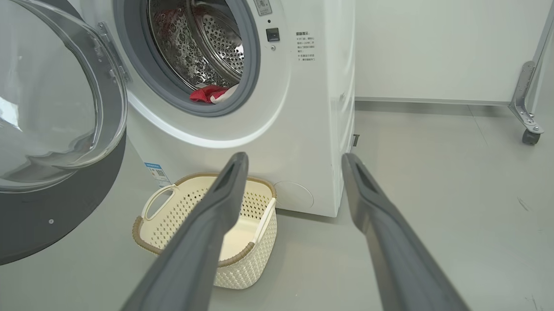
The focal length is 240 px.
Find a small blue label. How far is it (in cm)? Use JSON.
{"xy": [154, 172], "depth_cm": 72.5}
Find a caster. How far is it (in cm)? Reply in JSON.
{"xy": [530, 139], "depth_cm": 69.9}
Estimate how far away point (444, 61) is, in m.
0.830
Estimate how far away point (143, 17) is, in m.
0.488
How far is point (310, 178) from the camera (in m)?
0.536
